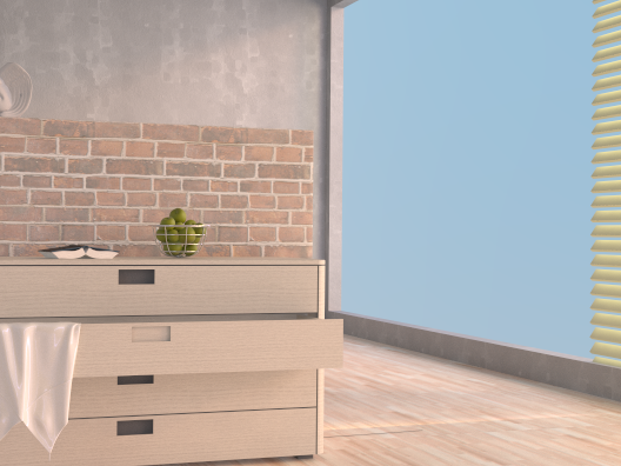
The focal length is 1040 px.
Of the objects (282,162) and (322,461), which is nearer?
(322,461)

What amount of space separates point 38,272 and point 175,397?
54cm

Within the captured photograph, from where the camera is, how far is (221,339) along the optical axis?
2.87 m

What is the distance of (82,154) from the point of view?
133 inches

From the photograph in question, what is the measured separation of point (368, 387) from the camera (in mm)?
4723

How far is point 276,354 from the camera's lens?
2.92m

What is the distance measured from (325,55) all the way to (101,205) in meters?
4.44

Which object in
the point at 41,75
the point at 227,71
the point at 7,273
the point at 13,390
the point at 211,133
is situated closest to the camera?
the point at 13,390

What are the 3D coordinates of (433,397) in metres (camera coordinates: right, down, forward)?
(0.52, 0.70, 4.47)

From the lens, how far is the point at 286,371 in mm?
3156

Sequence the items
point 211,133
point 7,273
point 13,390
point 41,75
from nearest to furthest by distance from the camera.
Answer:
point 13,390, point 7,273, point 211,133, point 41,75

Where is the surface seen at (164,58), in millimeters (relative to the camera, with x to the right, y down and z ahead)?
(-1015, -1209, 7188)

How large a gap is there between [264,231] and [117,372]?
989 millimetres

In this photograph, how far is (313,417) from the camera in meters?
3.19

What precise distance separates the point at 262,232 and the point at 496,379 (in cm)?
192

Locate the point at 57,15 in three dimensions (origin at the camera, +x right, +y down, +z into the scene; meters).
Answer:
(-1.70, -1.45, 6.93)

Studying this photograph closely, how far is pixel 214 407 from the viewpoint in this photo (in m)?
3.08

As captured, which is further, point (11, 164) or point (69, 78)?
point (69, 78)

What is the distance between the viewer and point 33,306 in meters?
2.89

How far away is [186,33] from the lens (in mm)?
7243

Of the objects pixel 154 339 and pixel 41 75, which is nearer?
pixel 154 339

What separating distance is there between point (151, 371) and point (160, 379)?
0.75 feet

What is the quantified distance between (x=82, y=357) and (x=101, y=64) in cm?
462
